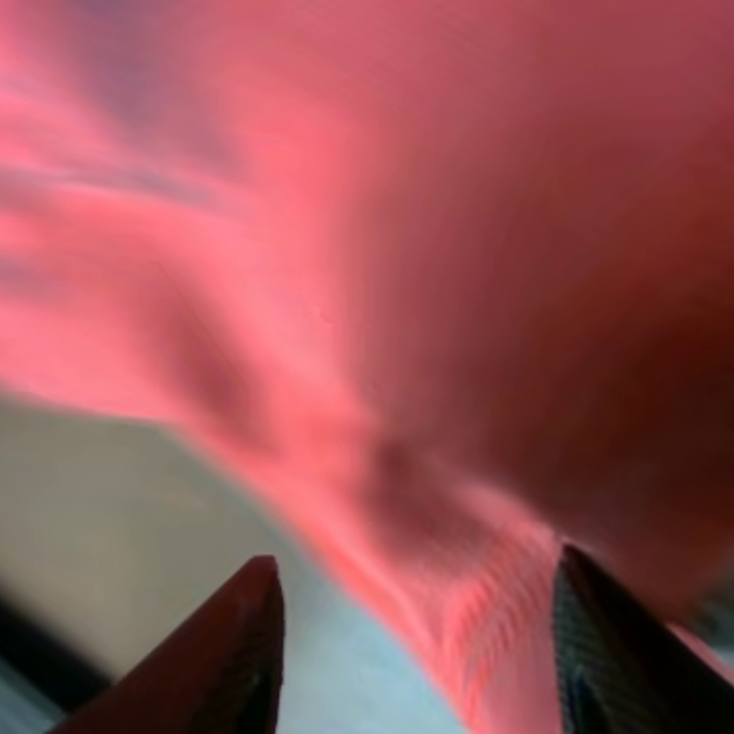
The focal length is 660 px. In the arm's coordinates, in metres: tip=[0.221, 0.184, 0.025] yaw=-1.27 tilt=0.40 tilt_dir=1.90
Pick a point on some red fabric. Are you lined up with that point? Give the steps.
Red fabric: at (545, 272)
Where the gripper would land: (496, 463)
Gap right in the picture ≈ 0.006 m
Gap up in the picture ≈ 0.039 m
Picture right, in the arm's axes = (cos(yaw), sin(yaw)) = (cos(-1.27), sin(-1.27)) = (0.296, -0.955)
Picture up, in the arm's axes = (-sin(yaw), cos(yaw)) = (0.955, 0.296)
Move = gap right × picture right + gap up × picture up = 0.006 × (0.296, -0.955) + 0.039 × (0.955, 0.296) = (0.039, 0.006) m
Goal = tip + move = (0.221, 0.184) + (0.039, 0.006) = (0.260, 0.190) m
Distance to move = √(0.039² + 0.006²) = 0.039 m
Lined up (within 0.02 m)? 0.039 ≥ 0.02, so no
